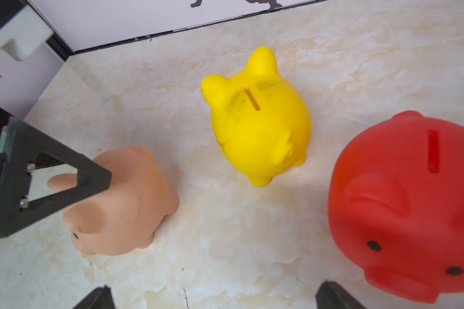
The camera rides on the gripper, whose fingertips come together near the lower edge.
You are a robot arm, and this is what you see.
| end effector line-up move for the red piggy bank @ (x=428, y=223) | Right by 118 millimetres; up by 3 millimetres. |
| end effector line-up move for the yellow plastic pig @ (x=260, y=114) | Right by 38 millimetres; up by 33 millimetres. |
